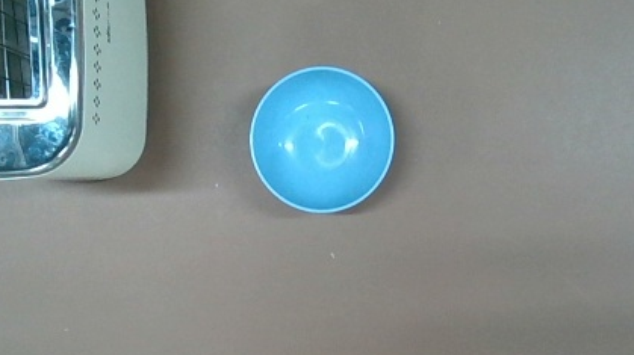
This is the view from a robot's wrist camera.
The blue bowl located at (323,130) less wide than 60 millimetres?
(A) No
(B) Yes
Answer:
A
